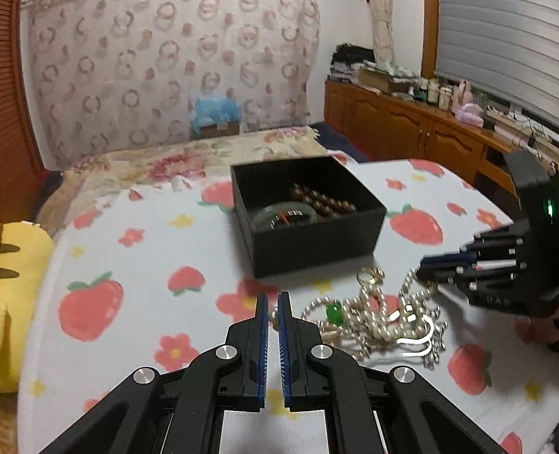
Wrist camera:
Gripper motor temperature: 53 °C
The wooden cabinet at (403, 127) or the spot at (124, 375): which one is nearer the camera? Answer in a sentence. I'd say the spot at (124, 375).
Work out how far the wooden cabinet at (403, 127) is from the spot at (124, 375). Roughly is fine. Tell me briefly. approx 70 inches
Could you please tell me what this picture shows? It shows a table with a fruit-patterned cloth, holding an open black box and a pile of beaded jewellery, with robot grippers reaching in from the edges.
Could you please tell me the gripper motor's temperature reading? 53 °C
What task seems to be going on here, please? The robot seems to be sorting jewellery on the table, perhaps into or out of the black box.
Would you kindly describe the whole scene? A table covered with a white cloth printed with red fruit and flowers has an open black box on it, with a tangle of pale beaded strands and shiny metallic pieces nearby. Black gripper parts reach in from the bottom and the right, and something bright yellow is at the left edge. Behind the table are a patterned curtain, a window blind and wooden furniture with various items on top.
